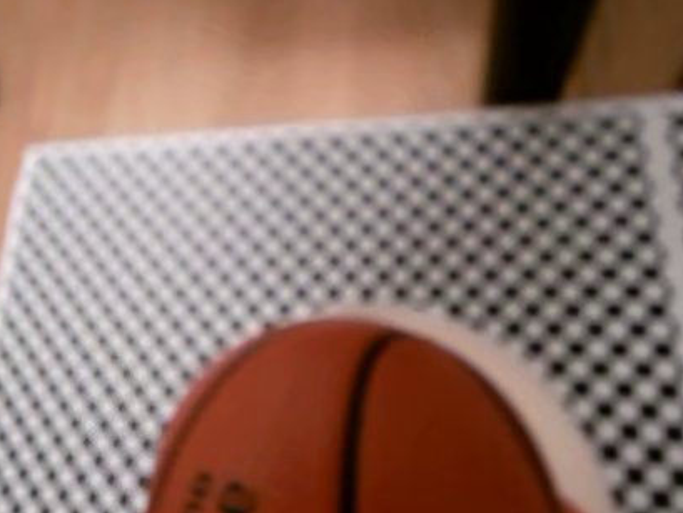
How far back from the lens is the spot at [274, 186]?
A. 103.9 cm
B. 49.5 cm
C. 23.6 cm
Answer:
C
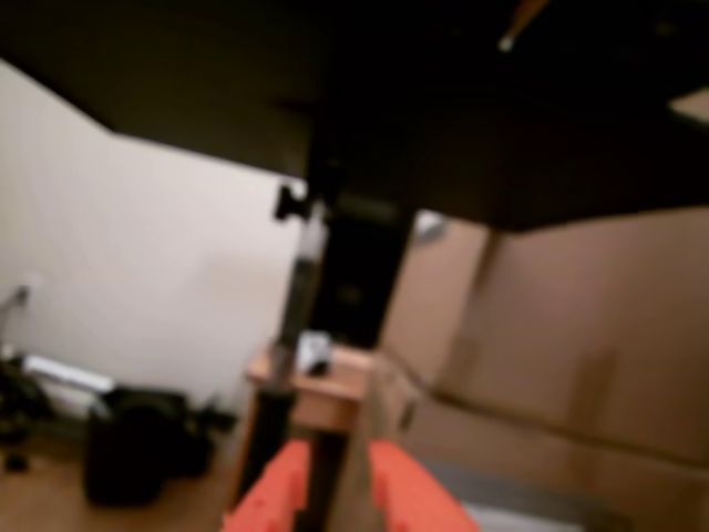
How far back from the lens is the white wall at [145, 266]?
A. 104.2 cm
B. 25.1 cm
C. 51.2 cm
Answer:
A
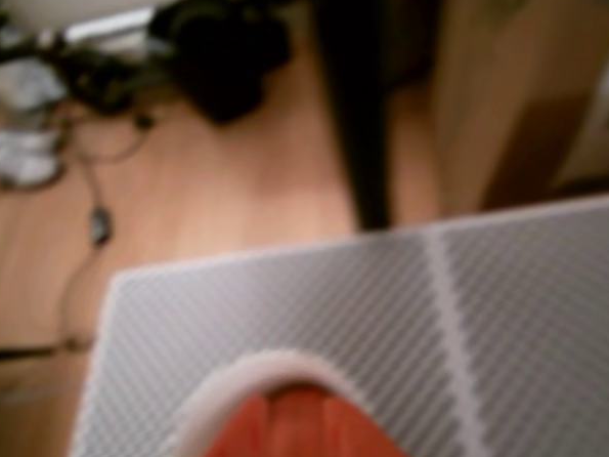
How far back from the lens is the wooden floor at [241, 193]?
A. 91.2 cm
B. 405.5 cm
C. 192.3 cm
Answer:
A
